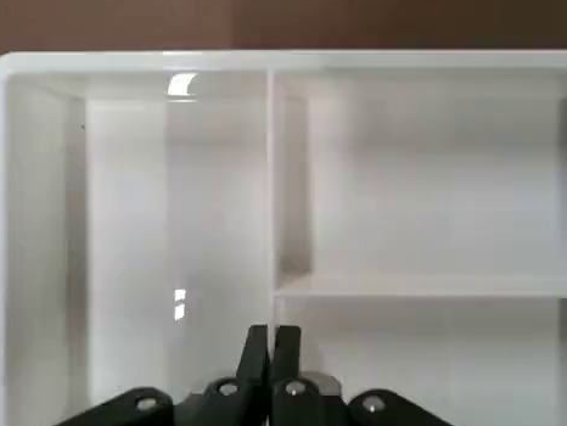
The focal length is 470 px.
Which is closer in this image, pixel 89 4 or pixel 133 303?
pixel 133 303

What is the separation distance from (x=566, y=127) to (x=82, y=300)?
0.186 m

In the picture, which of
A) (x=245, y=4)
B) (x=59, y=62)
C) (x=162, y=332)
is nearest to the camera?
(x=59, y=62)

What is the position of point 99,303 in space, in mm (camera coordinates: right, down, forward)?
(-67, 33, 176)

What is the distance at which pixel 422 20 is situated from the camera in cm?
31.7

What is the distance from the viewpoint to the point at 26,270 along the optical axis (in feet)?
0.510

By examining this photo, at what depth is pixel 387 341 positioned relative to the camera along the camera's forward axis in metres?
0.170

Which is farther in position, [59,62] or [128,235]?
[128,235]

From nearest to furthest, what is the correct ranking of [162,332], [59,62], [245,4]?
[59,62]
[162,332]
[245,4]

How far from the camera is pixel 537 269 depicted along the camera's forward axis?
164 mm

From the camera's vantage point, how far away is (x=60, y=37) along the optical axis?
0.326m

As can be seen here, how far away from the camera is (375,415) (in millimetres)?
100

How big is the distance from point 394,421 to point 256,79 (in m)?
0.110

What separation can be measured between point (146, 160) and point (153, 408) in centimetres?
9.6

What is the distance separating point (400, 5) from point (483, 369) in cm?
25.0

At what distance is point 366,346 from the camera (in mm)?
170

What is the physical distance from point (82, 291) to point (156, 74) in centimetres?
8.2

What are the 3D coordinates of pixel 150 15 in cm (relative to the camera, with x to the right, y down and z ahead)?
(-9.2, -13.6, 32.3)

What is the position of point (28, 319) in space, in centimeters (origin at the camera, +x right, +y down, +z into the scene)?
(-8.2, 3.4, 15.6)

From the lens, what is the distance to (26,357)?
15.6 centimetres

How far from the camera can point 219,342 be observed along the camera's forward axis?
6.87 inches

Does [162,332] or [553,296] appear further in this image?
[162,332]
